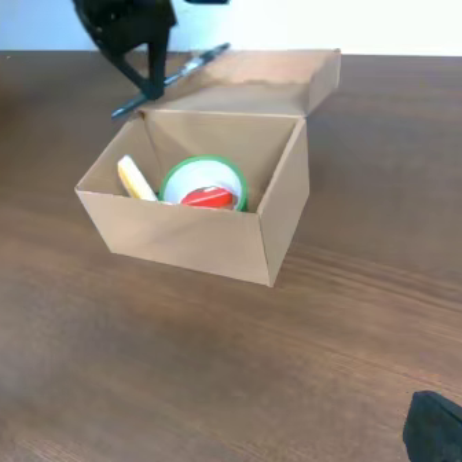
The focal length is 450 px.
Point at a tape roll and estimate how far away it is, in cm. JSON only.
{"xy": [206, 171], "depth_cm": 46.9}
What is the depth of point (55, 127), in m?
0.735
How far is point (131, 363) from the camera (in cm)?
41.1
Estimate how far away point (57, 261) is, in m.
0.521
